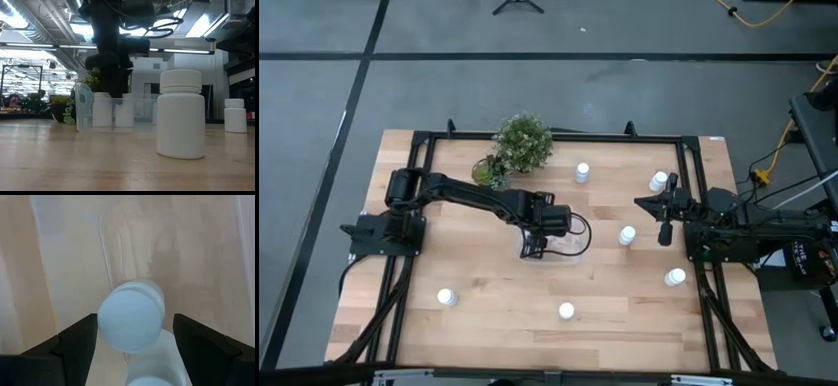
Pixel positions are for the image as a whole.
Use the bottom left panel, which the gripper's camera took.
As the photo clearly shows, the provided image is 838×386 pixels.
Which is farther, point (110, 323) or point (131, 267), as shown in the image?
point (131, 267)

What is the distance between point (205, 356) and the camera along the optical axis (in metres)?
0.07

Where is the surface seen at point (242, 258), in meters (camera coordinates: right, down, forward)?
(0.096, -0.027, 0.147)

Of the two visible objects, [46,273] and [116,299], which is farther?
[46,273]

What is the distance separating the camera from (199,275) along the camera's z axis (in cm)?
15.4

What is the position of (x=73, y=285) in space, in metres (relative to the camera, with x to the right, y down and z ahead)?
(-0.057, -0.005, 0.178)

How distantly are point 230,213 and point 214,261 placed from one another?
40mm

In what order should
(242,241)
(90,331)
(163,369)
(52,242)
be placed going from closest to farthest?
(90,331) → (163,369) → (242,241) → (52,242)

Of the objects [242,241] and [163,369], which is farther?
[242,241]

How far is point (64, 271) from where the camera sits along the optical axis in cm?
17.9

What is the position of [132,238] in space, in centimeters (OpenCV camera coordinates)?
(0.4, -4.9, 16.2)

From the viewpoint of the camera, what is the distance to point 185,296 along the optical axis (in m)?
0.16

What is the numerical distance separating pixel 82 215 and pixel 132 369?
14.7 centimetres

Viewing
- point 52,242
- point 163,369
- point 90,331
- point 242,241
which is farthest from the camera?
point 52,242

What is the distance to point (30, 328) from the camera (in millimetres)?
194

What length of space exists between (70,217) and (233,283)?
0.537 ft

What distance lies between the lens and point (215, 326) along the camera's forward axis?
6.15 inches

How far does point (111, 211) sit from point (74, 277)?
0.245 feet

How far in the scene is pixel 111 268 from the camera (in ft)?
0.55

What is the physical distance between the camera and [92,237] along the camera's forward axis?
6.66 inches

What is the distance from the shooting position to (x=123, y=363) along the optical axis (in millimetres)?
177

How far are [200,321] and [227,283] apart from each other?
40 millimetres

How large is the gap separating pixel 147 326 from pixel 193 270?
0.283 feet
